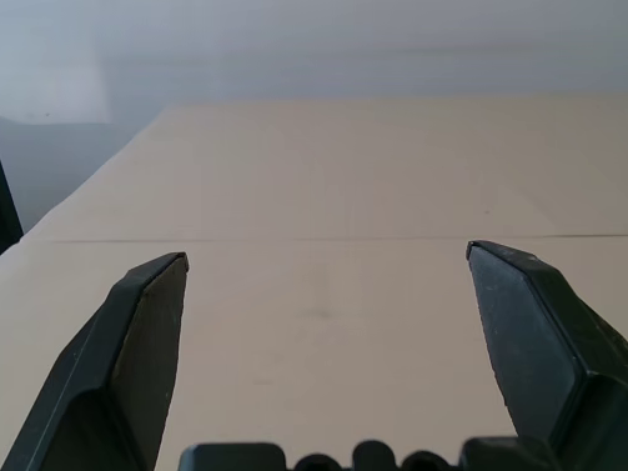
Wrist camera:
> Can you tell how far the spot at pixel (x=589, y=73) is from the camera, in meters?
Looks like 0.916 m.
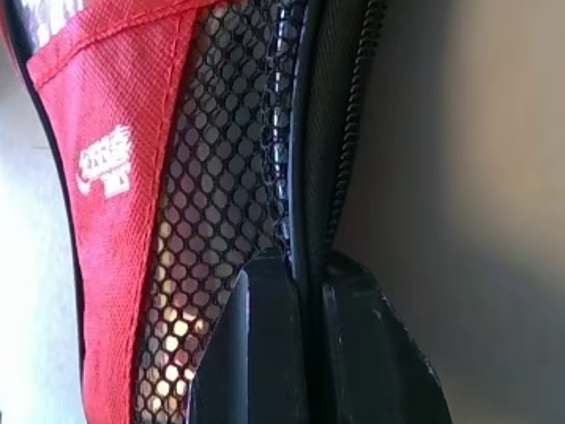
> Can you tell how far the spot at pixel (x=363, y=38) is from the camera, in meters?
Looks like 0.120 m.
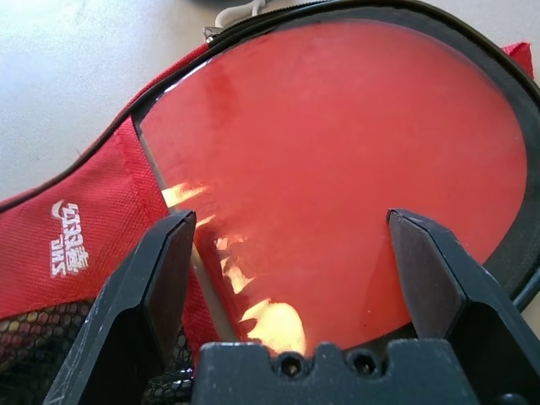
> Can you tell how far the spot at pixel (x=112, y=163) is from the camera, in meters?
Looks like 0.155 m.
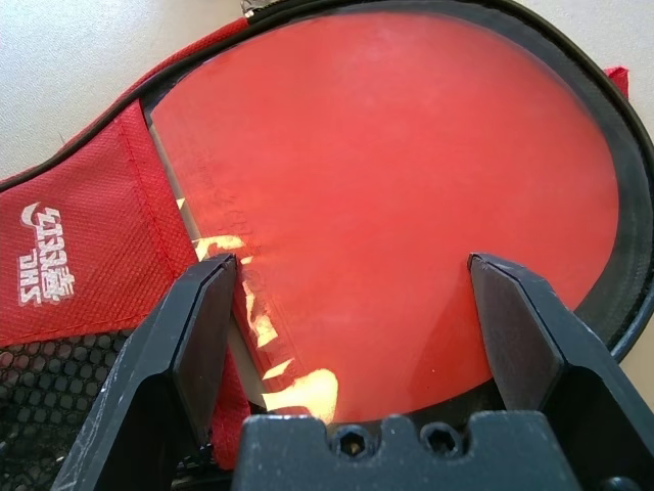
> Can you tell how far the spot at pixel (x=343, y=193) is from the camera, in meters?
Looks like 0.143 m.
